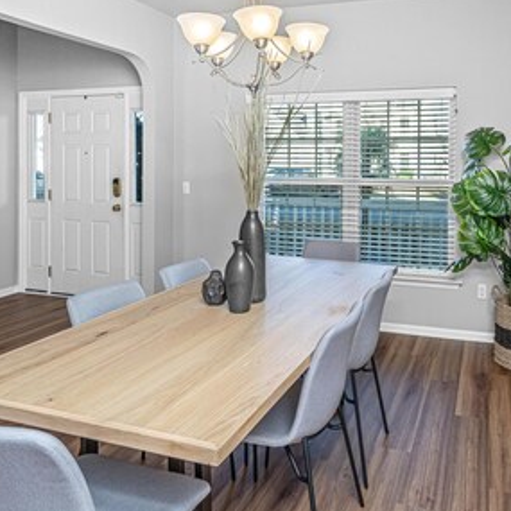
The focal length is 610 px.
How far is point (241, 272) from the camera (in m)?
2.42
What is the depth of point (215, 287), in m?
2.57
